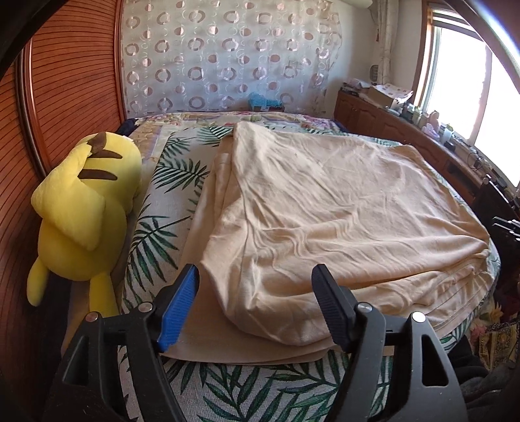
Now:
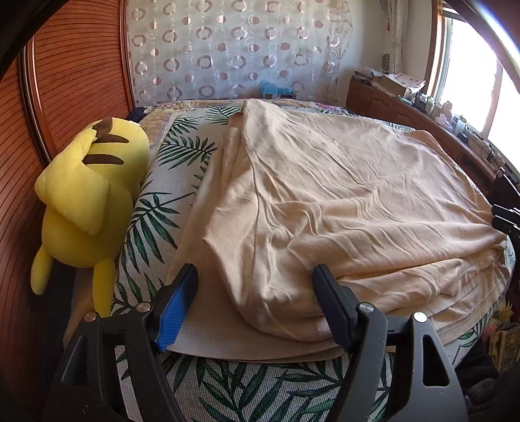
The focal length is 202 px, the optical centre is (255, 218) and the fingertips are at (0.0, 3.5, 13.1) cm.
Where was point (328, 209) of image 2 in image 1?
[309, 233]
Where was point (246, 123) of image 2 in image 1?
[236, 149]
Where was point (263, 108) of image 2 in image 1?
[252, 132]
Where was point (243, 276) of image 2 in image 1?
[230, 292]
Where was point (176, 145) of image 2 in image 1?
[170, 168]
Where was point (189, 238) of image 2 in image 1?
[188, 259]
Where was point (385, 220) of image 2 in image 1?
[364, 240]
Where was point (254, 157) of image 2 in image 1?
[244, 185]
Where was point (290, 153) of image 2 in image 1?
[276, 179]
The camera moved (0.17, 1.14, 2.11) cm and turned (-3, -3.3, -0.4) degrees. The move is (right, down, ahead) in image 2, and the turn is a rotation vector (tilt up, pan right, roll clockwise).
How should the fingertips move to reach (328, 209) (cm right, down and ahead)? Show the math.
Match in image 1: (309, 233)
Lens distortion: too large to triangulate
Depth by eye ≈ 14.1 cm
Right of the camera ≈ 5.4 cm
Down from the camera ≈ -0.7 cm
From the fingertips = (right, down, depth) − fingertips = (5.4, -0.7, 14.1) − (0.0, 3.5, 13.1) = (5.4, -4.2, 1.0) cm
Would closing now pinch that exact spot? no
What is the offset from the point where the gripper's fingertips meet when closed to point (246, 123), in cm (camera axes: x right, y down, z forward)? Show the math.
Match in image 1: (236, 149)
Lens distortion: too large to triangulate
Depth by eye ≈ 21.8 cm
Right of the camera ≈ -1.0 cm
Down from the camera ≈ -11.1 cm
From the fingertips = (right, down, depth) − fingertips = (-1.0, -11.1, 21.8) − (0.0, 3.5, 13.1) = (-1.0, -14.6, 8.7) cm
Would closing now pinch that exact spot? no
